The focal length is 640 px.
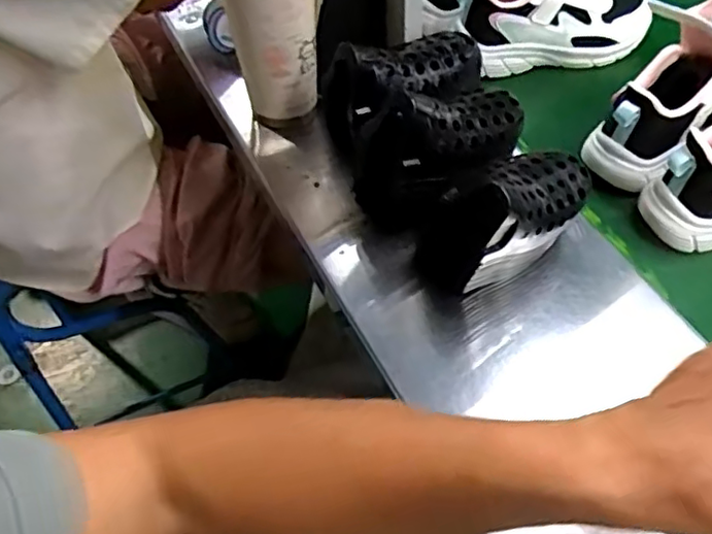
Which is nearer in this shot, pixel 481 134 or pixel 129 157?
pixel 481 134

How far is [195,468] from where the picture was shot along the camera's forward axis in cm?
30.1

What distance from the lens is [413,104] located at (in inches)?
18.37

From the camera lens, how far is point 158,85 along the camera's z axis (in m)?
1.119

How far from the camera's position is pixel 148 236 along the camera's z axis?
80.9cm

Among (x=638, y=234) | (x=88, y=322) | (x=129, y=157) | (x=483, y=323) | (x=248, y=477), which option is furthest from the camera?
(x=88, y=322)

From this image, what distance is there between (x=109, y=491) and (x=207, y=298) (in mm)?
874

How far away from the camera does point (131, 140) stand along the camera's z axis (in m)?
0.802

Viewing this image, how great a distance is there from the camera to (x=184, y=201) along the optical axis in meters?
0.803

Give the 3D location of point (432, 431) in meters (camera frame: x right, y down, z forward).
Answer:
(0.035, 0.074, 0.283)

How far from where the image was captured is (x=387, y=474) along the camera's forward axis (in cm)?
27.9

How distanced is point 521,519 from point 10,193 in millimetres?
670

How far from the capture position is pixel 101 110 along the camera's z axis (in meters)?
0.773

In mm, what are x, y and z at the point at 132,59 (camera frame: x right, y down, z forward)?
(-330, -312, 1000)

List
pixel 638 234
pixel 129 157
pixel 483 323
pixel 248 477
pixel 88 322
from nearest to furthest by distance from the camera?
pixel 248 477 < pixel 483 323 < pixel 638 234 < pixel 129 157 < pixel 88 322

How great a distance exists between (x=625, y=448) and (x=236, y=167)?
0.681 meters

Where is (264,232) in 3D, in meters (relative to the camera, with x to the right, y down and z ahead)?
(-0.114, -0.044, 0.832)

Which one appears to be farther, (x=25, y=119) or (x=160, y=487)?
(x=25, y=119)

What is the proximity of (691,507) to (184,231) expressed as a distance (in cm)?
66.9

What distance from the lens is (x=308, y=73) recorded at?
0.613 metres

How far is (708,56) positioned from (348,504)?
1.777 feet

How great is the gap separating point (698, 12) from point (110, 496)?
60.3cm
